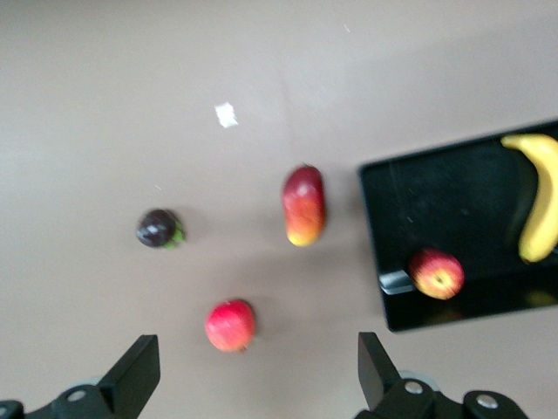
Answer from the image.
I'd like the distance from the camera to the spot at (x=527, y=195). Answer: roughly 0.503 m
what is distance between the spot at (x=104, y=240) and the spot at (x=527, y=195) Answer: roughly 0.684 m
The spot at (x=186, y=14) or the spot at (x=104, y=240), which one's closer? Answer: the spot at (x=186, y=14)
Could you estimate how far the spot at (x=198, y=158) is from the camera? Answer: roughly 0.533 m
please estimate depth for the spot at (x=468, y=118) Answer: roughly 0.487 m
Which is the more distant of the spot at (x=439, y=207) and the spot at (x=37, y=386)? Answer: the spot at (x=37, y=386)
